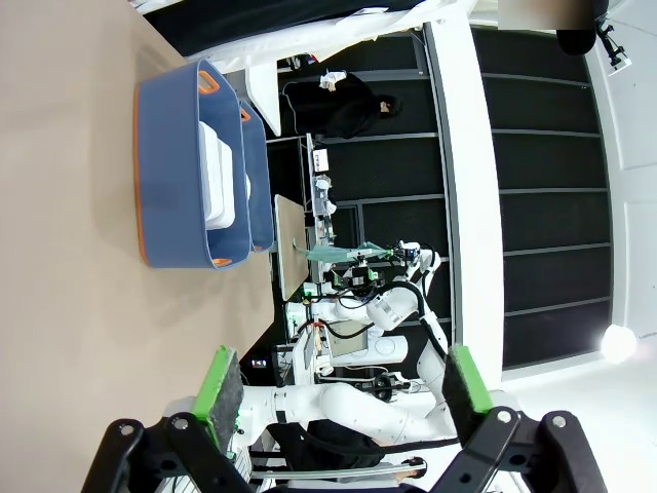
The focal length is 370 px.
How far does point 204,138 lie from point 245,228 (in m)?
0.180

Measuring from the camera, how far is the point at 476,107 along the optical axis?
4.124 metres

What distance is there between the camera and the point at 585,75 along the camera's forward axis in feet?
12.413

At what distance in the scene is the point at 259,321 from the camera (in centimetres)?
101.2

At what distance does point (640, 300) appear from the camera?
3.424 meters

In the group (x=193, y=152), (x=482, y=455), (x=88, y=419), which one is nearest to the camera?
(x=482, y=455)

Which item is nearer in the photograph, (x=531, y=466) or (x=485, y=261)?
(x=531, y=466)

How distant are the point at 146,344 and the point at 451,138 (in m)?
4.469

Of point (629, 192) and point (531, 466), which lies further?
point (629, 192)

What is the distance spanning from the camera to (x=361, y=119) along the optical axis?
319.5 centimetres

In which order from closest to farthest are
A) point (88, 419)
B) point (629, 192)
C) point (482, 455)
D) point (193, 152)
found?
point (482, 455), point (88, 419), point (193, 152), point (629, 192)

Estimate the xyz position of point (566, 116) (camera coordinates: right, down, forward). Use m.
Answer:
(3.001, -1.942, 3.913)

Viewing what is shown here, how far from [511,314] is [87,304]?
4.718 meters

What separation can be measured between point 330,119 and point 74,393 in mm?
3250

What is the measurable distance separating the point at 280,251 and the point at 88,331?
182.9 cm

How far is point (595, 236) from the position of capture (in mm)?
4015

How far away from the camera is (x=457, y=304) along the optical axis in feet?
14.672

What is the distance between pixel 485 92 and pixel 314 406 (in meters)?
4.453

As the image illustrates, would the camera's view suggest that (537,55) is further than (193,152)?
Yes

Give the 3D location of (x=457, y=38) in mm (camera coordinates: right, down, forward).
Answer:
(1597, -2986, 4067)

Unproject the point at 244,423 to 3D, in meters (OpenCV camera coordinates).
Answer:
(-0.277, 0.481, 1.035)

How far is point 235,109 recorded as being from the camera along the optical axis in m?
0.584

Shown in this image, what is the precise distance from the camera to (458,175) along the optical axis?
4253 mm
